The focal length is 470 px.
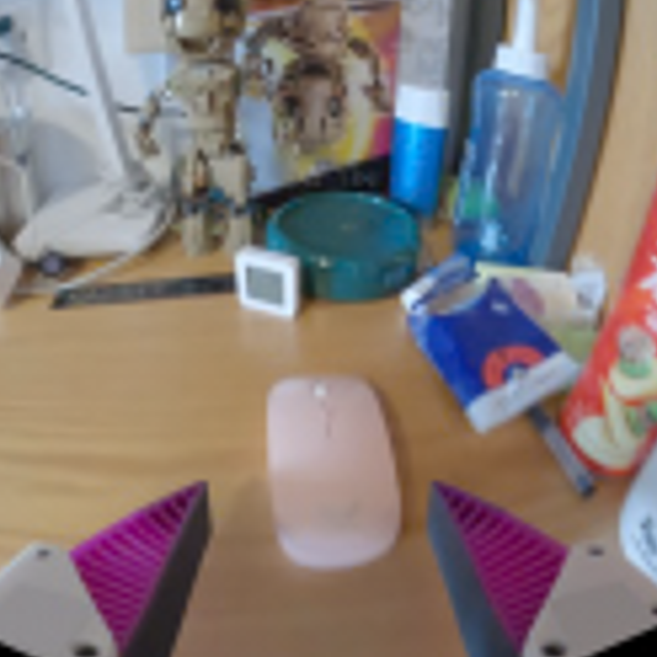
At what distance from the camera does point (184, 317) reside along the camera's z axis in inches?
12.83

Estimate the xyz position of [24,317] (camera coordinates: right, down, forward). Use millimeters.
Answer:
(-243, -6, 318)

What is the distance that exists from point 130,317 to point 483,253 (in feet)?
0.942

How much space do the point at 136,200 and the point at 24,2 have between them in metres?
0.268

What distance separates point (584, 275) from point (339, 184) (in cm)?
24.0

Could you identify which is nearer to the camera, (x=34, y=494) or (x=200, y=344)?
(x=34, y=494)

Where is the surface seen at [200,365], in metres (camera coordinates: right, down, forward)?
(-0.081, 0.024, 0.290)

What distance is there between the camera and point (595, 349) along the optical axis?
0.723ft

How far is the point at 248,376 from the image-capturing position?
0.286 meters

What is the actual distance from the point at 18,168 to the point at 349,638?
46.8 centimetres

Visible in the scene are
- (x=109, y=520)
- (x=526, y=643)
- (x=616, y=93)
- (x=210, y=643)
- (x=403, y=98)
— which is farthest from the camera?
(x=403, y=98)

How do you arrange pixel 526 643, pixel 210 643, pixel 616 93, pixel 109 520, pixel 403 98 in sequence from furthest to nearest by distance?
pixel 403 98 > pixel 616 93 > pixel 109 520 > pixel 210 643 > pixel 526 643

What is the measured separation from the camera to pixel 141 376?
0.280 metres

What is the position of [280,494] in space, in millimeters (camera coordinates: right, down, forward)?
(-21, 76, 204)

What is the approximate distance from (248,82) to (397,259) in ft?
0.586

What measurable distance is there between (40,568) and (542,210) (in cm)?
37.7

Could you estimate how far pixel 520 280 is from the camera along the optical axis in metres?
0.337

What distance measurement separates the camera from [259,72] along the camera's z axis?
0.341 meters

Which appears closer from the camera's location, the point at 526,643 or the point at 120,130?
the point at 526,643

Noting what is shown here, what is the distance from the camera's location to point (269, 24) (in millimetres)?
330

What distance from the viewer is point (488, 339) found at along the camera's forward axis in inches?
11.04

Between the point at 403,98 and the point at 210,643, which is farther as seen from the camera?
the point at 403,98

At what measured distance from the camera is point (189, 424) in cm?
25.5
